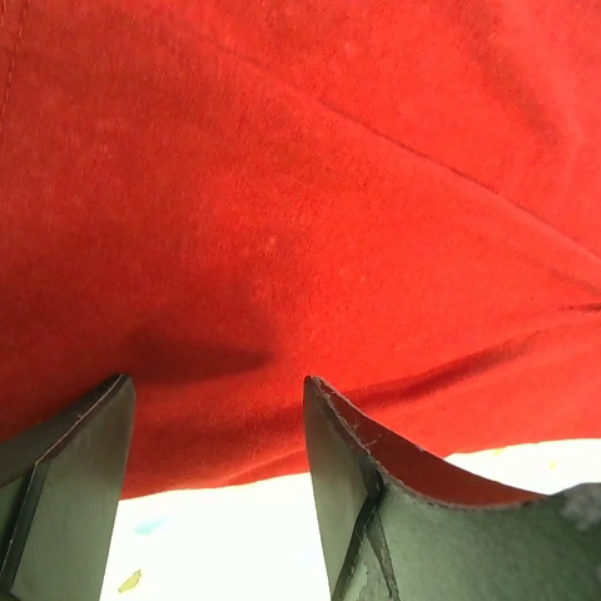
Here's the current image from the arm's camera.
What depth would a depth sensor at the camera report for the cloth at 223,200?
The z-distance from the camera to the cloth at 223,200 is 135 mm.
How far is the cloth at 223,200 laterally from where the fingertips are?
Measured sideways from the fingers, the position of the cloth at 223,200 is 3 mm right.
